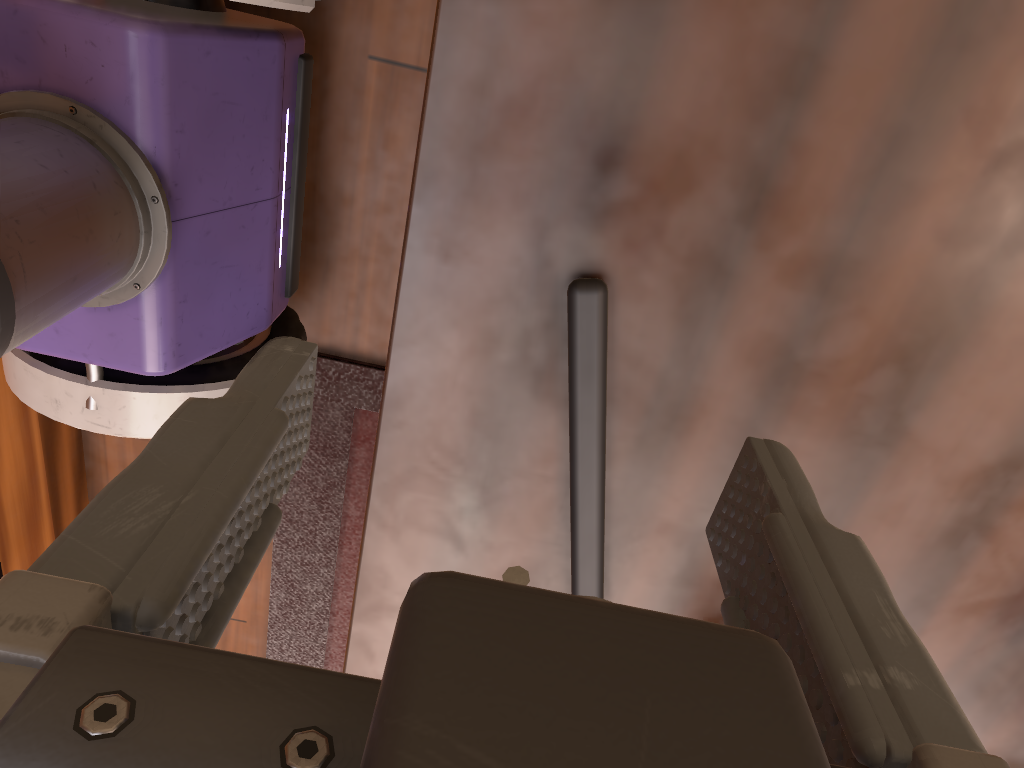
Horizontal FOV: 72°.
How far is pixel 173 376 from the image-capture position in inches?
31.44

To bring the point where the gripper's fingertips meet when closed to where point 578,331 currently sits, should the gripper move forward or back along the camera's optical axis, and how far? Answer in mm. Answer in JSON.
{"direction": "forward", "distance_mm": 83}

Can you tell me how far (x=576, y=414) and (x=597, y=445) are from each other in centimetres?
1.6

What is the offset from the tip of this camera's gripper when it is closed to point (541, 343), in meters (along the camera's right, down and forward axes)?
(0.008, -0.028, 0.096)

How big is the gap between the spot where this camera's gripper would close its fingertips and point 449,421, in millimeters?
117

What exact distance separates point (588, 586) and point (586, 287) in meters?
0.134

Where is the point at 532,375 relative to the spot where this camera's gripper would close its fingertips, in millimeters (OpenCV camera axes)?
(5, -16, 102)

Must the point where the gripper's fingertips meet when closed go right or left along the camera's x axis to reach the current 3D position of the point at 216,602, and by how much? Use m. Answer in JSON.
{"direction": "left", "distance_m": 0.050}

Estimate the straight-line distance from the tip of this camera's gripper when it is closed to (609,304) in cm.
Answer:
10.1

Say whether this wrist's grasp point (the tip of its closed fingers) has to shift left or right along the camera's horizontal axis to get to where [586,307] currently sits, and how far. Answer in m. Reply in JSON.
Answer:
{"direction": "right", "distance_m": 0.023}

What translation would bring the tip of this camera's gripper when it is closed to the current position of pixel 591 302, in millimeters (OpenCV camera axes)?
(24, -40, 78)

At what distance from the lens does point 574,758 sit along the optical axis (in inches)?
1.69

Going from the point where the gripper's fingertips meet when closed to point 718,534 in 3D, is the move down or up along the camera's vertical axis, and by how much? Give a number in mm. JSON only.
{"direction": "down", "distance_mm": 21}

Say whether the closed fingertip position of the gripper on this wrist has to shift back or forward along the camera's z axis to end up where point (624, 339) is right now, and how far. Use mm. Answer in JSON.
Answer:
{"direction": "forward", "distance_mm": 93}

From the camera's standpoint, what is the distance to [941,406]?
25.7cm

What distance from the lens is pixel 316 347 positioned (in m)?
0.147

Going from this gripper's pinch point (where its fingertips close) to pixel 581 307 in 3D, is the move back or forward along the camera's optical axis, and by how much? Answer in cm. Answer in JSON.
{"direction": "forward", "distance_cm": 7.9}

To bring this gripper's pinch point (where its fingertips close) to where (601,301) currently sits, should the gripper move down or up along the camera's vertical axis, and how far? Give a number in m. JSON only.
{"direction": "up", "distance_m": 0.041}

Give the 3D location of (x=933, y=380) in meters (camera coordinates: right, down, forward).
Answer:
(0.152, -0.001, 0.252)
